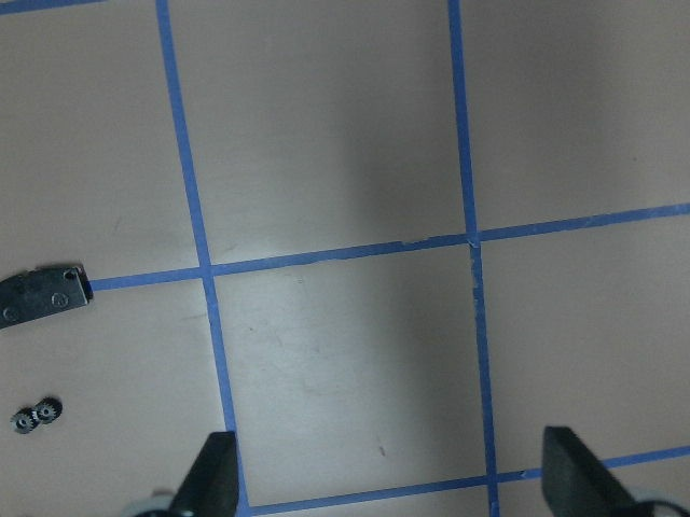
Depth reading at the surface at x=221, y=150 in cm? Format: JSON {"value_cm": 42.7}
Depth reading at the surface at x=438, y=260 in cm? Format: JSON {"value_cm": 44.9}
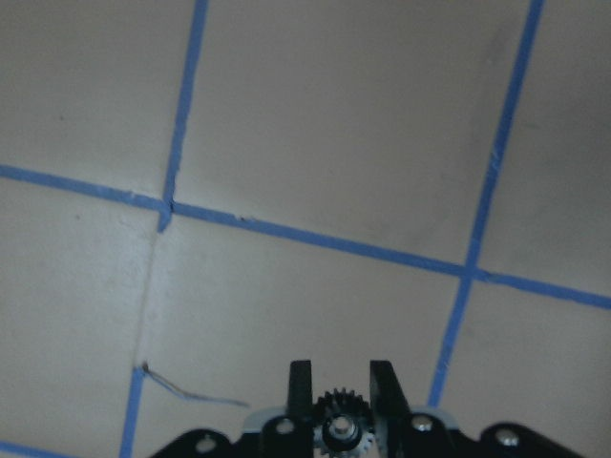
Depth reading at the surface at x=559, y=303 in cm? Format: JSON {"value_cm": 35.6}
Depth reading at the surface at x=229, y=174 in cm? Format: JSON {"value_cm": 34.9}
